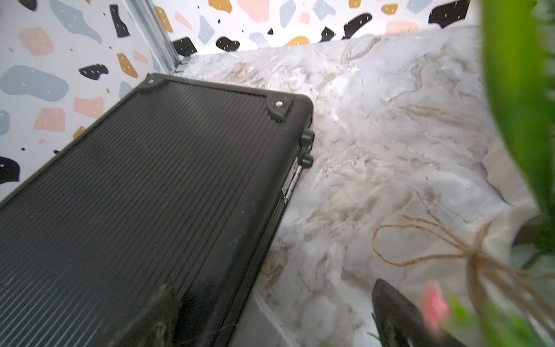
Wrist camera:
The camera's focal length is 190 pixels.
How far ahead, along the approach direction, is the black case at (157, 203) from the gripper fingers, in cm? 5.0 cm
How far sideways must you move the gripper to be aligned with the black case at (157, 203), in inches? 3.2 in left
